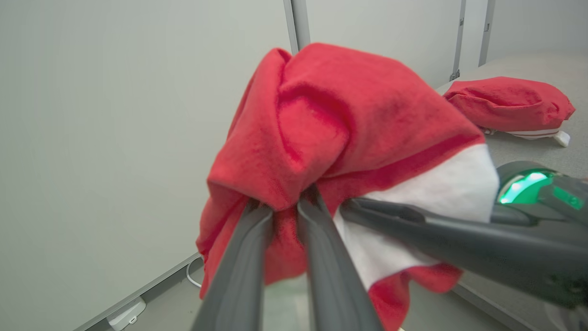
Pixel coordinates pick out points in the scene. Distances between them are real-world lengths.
how far away is the spot at pixel <70, 325> from the spot at pixel <228, 60>
Use a full sentence.
=> As the crow flies, the spot at pixel <228, 60> to the spot at pixel <70, 325> is 783 millimetres.
Find which of the spot at pixel <439, 21> and the spot at pixel <219, 128> lies farther from the camera. Use a full sentence.
=> Of the spot at pixel <439, 21> and the spot at pixel <219, 128>, the one with the larger depth is the spot at pixel <439, 21>.
which one closer to camera, the spot at pixel <454, 240> or the spot at pixel <228, 60>? Use a full sentence.
=> Of the spot at pixel <228, 60> and the spot at pixel <454, 240>, the one nearer the lens is the spot at pixel <454, 240>.
In this image, which is closer: the spot at pixel <70, 325> or the spot at pixel <403, 218>? Use a full sentence.
=> The nearer to the camera, of the spot at pixel <70, 325> and the spot at pixel <403, 218>, is the spot at pixel <403, 218>.
